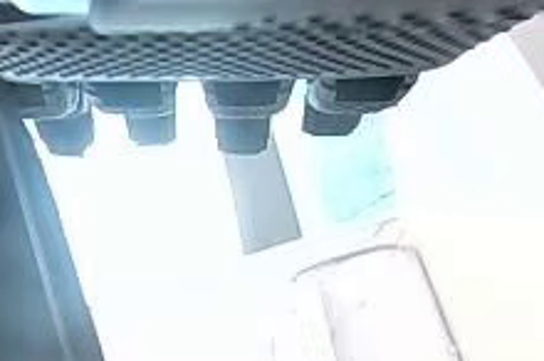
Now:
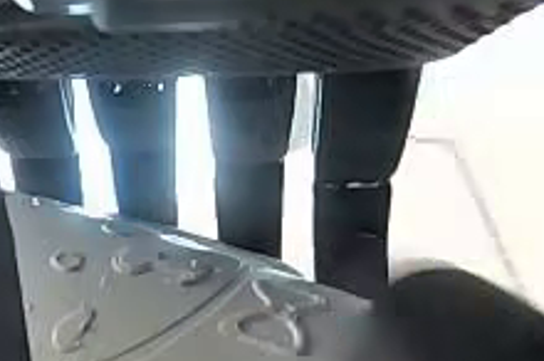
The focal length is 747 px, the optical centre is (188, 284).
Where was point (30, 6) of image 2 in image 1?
on the gripper
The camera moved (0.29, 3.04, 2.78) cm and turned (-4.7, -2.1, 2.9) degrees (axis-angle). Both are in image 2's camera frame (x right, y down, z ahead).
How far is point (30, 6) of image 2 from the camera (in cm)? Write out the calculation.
Match in image 1: it moves with the camera, so can't triangulate
Depth ≈ 6.0 cm
